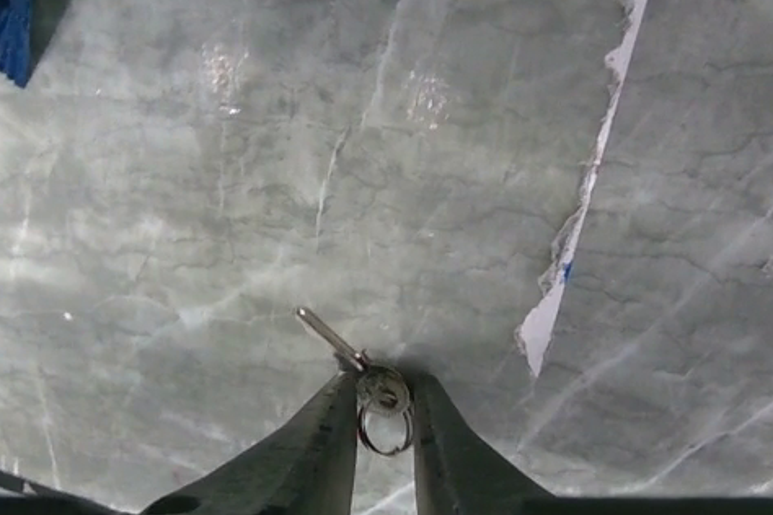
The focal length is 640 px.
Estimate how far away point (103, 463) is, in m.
0.21
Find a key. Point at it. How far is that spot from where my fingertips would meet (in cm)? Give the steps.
Where the fingertips would meet: at (384, 384), depth ≈ 14.9 cm
Key: at (346, 352), depth ≈ 15.2 cm
Forward = object depth − fingertip depth = 15.2 − 14.9 = 0.3 cm
Right of the fingertips ≈ -0.9 cm
Down from the fingertips ≈ -0.7 cm
Distance = √(forward² + right² + down²) = √(0.3² + (-0.9)² + (-0.7)²) = 1.2 cm
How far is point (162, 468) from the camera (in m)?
0.20
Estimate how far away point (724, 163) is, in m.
0.11
